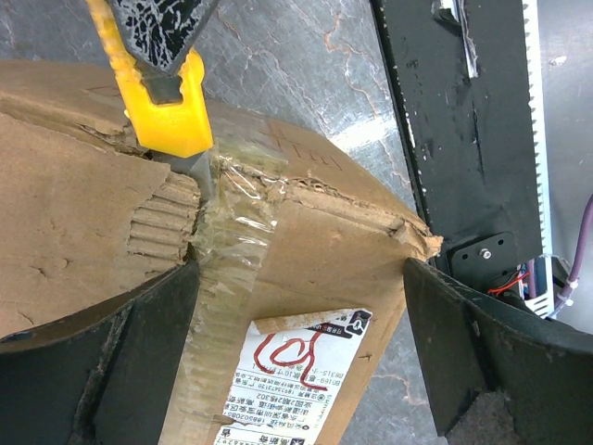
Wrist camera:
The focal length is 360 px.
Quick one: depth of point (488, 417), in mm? About 81 millimeters from the camera.
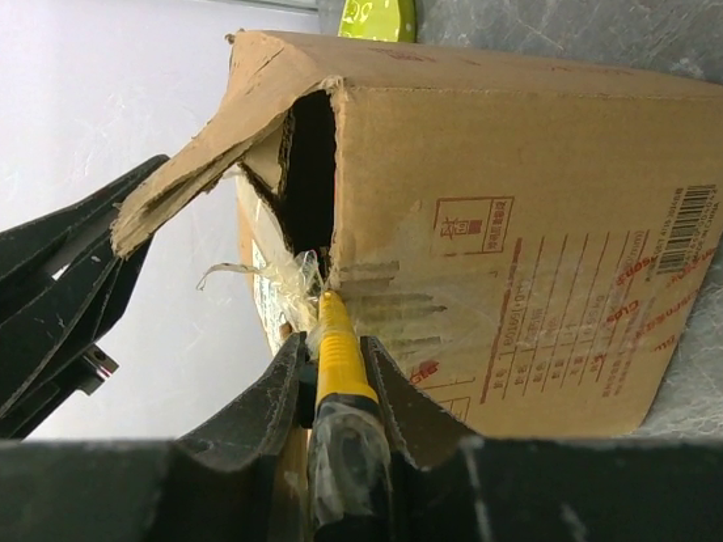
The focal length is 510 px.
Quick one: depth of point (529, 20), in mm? About 361 millimeters from the camera.
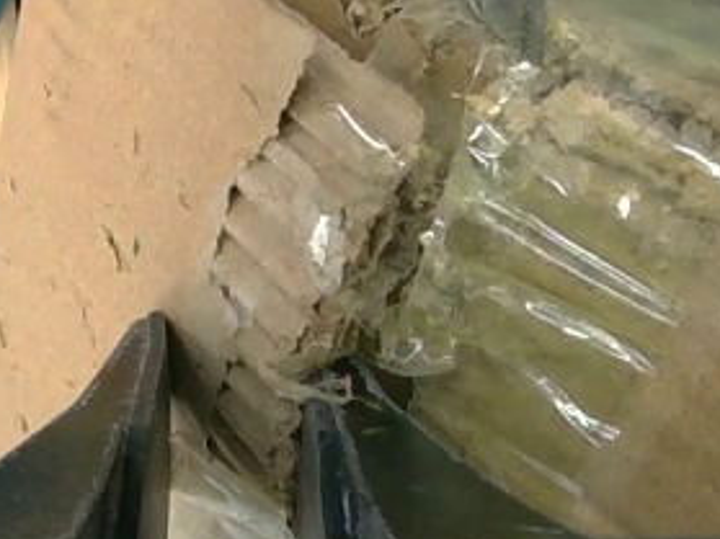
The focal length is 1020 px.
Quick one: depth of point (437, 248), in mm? About 118 millimeters from the camera.
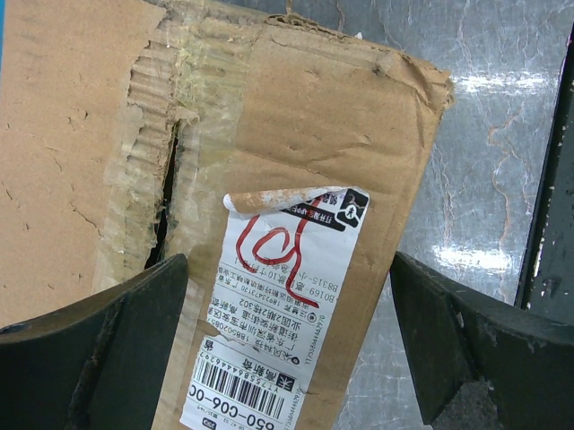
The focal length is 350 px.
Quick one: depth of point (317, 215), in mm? About 127 millimeters from the camera.
